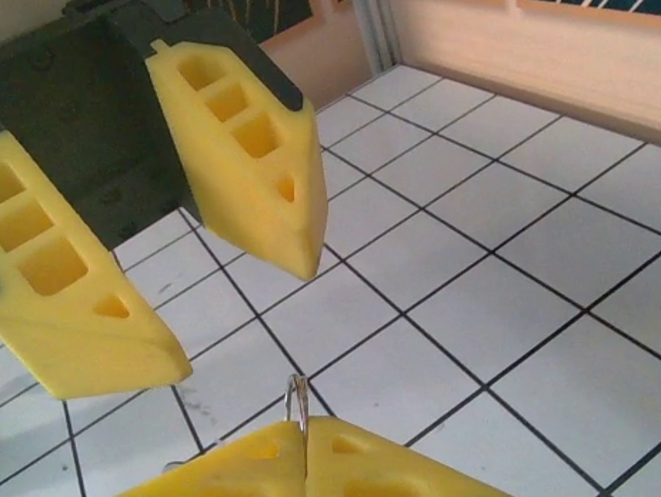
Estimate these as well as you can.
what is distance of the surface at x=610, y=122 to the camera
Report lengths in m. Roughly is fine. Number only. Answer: 0.60
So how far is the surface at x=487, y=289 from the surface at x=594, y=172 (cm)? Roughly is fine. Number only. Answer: 18
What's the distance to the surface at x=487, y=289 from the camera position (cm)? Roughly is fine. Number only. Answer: 48
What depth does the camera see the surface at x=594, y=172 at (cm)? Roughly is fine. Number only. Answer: 55
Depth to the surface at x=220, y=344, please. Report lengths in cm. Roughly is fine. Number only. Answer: 53
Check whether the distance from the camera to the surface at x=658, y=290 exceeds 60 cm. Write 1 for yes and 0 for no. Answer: 0
